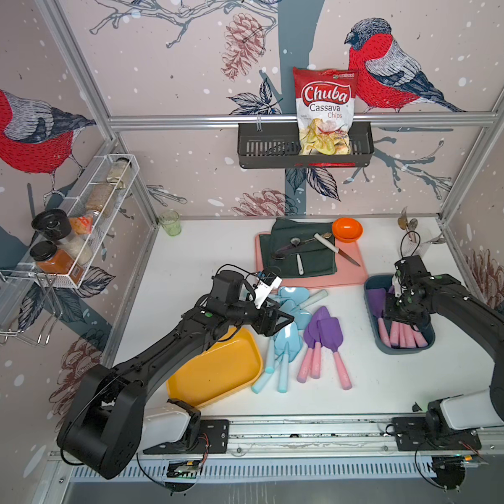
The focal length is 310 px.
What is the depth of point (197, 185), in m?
1.165
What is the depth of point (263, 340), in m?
0.903
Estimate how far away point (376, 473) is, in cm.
70.4
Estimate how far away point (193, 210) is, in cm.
124.4
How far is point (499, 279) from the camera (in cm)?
97.3
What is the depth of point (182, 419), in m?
0.620
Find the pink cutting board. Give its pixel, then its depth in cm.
(351, 269), 106.7 cm
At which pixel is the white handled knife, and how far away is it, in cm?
(318, 237), 114.0 cm
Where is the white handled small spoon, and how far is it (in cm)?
(300, 264), 107.1 cm
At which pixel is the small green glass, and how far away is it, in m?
(169, 219), 1.186 m
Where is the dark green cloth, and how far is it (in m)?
(289, 238), 1.156 m
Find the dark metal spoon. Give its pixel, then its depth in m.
(280, 254), 1.102 m
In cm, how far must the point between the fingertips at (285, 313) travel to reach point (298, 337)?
12.9
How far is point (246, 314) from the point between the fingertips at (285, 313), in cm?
13.4
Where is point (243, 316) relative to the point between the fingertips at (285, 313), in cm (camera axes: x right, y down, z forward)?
-10.0, -1.5, -9.9
